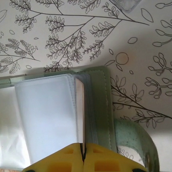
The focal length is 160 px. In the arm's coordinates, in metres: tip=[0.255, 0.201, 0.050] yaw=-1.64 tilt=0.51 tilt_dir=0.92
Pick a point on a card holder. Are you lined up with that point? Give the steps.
Card holder: at (102, 100)
Where the gripper would land: (102, 129)
Error right in the image ≈ 0.000 m
Error up in the image ≈ 0.024 m
Image right, in the arm's axes = (cos(yaw), sin(yaw)) = (cos(-1.64), sin(-1.64)) = (-0.069, -0.998)
Image up, in the arm's axes = (-sin(yaw), cos(yaw)) = (0.998, -0.069)
Move = error right × image right + error up × image up = 0.000 × (-0.069, -0.998) + 0.024 × (0.998, -0.069) = (0.024, -0.002) m
Goal = tip + move = (0.255, 0.201) + (0.024, -0.002) = (0.279, 0.199) m
Length of the move = √(0.024² + (-0.002)²) = 0.024 m
Lined up (within 0.02 m)? 0.024 ≥ 0.02, so no
